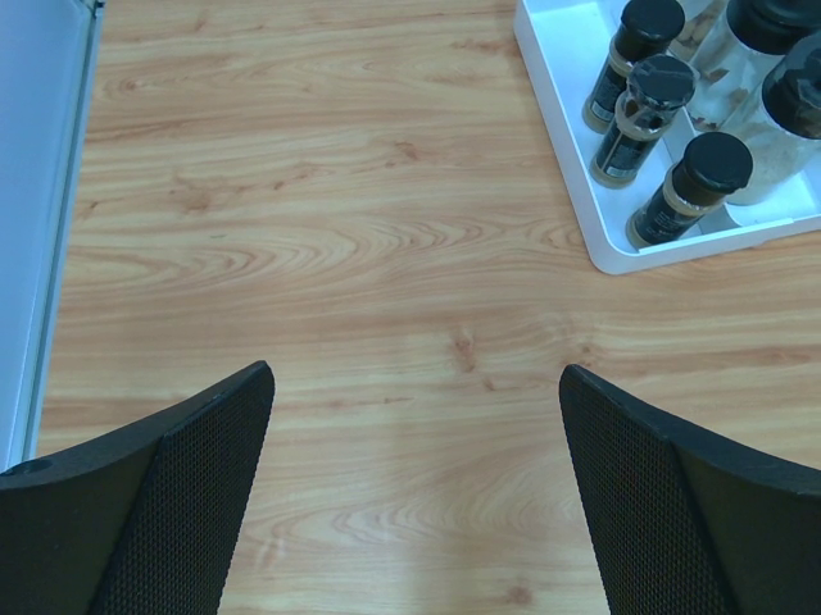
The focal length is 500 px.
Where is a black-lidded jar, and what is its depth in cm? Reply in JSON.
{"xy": [713, 169], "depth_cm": 29.7}
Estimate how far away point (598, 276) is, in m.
0.39
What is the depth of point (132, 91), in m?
0.46
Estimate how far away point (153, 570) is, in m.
0.08
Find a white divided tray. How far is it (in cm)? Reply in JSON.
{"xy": [562, 35], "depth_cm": 45.7}
